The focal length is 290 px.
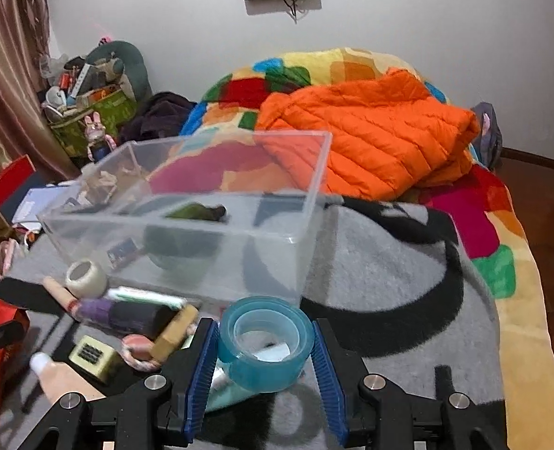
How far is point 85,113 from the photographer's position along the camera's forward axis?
1.403 m

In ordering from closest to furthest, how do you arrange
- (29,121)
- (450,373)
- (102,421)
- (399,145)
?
(102,421), (450,373), (399,145), (29,121)

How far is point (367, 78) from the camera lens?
76.8 cm

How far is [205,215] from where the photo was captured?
0.835 feet

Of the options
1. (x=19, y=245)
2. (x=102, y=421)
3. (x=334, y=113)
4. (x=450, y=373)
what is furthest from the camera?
(x=19, y=245)

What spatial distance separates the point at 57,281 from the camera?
0.797 ft

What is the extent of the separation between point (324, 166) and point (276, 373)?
0.157 m

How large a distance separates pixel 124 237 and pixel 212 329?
12.9 cm

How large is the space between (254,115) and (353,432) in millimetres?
779

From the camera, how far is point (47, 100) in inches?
55.70

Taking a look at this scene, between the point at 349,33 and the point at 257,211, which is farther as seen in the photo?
the point at 349,33

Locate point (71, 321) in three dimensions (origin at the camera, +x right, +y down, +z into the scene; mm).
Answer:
(-182, 81, 199)

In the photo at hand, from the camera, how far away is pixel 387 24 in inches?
49.48

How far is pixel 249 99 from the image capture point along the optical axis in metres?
0.793

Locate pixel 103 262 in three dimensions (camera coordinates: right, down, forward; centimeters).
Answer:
(-16.0, 3.2, 23.2)

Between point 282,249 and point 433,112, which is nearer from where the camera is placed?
point 282,249

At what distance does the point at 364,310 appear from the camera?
0.193m

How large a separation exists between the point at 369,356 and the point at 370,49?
1722 mm

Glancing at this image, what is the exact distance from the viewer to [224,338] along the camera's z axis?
10.4 cm

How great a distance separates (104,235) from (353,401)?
211 millimetres

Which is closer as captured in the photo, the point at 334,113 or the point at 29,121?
the point at 334,113

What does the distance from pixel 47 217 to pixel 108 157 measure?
11.8cm

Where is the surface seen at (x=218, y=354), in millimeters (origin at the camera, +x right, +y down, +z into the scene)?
(-23, 51, 106)
